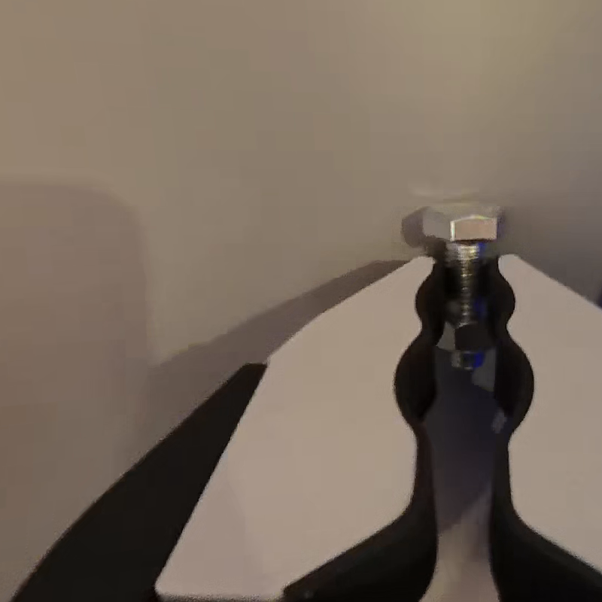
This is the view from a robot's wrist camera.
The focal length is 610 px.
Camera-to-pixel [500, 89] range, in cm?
13.3 centimetres

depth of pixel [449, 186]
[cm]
13.9 centimetres

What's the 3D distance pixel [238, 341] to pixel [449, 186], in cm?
6.1 centimetres

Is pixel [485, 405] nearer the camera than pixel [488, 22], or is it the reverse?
pixel [488, 22]

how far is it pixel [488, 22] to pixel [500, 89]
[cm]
1.4 centimetres

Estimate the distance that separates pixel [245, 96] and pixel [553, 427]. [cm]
9.4 centimetres

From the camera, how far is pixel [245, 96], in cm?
13.4 centimetres

